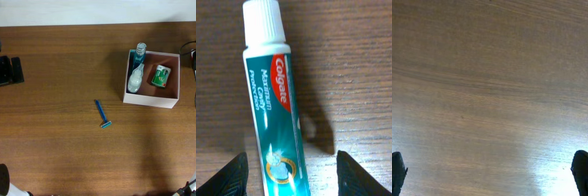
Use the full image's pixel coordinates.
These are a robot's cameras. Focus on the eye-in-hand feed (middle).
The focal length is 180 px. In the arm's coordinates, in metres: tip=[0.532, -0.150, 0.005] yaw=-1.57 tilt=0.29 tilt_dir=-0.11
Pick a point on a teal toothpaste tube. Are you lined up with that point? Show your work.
Teal toothpaste tube: pixel (272, 103)
Where the gripper would land: (287, 162)
Offset right in the picture ≈ -0.007 m
Offset up in the picture ≈ 0.034 m
Picture right, in the arm's axes = (cos(yaw), sin(yaw)) = (cos(-1.57), sin(-1.57)) = (0.001, -1.000)
Picture up, in the arm's axes = (-sin(yaw), cos(yaw)) = (1.000, 0.001)
Move = offset right * picture right + offset up * picture up = -0.007 * (0.001, -1.000) + 0.034 * (1.000, 0.001) = (0.034, 0.007) m
Target = tip + move = (0.532, -0.150) + (0.034, 0.007) = (0.566, -0.143) m
Length of the move = sqrt(0.034^2 + 0.007^2) = 0.035 m
Lined up (within 0.02 m)? 0.035 >= 0.02, so no
